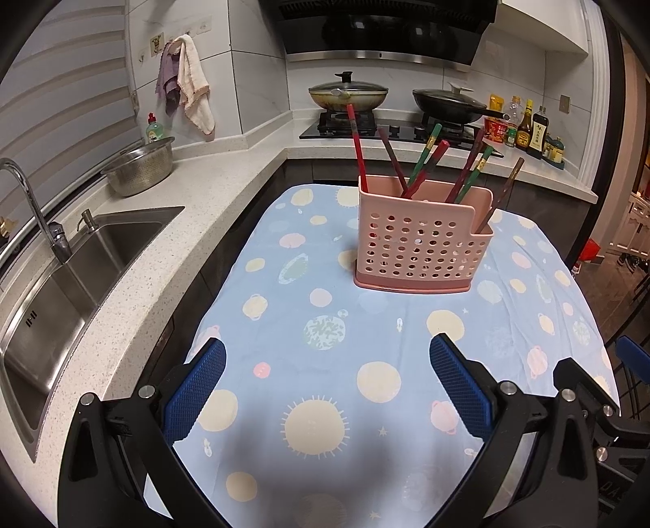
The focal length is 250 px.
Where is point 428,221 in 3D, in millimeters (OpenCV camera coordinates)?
(118, -48, 268)

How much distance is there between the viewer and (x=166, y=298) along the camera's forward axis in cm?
28.9

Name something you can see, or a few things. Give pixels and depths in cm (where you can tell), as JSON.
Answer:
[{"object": "pale blue tablecloth", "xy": [325, 365], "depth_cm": 26.8}, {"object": "green-capped soap bottle", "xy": [154, 130], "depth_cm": 65.4}, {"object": "steel sink", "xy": [81, 260]}, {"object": "speckled white counter", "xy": [211, 190], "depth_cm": 50.6}, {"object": "metal bowl", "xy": [140, 171], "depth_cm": 53.8}, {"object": "pink perforated utensil basket", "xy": [418, 247], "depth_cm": 29.6}]

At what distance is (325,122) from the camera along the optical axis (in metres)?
0.870

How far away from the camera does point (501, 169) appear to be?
637 millimetres

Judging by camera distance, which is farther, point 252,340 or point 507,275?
point 507,275

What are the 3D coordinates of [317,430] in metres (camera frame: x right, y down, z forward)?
(-0.008, 0.169, 0.212)

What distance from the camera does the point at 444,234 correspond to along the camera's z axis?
0.277 m

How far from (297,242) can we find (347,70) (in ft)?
3.514

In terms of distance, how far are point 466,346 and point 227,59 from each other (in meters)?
0.916

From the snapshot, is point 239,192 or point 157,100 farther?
point 157,100

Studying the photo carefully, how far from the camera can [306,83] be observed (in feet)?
3.397

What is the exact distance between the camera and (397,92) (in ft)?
3.282

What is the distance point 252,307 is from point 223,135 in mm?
672

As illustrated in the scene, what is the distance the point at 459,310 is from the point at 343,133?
73.0 cm

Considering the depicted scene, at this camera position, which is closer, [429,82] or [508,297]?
[508,297]

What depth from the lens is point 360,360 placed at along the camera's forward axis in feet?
0.892

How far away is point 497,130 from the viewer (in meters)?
0.863
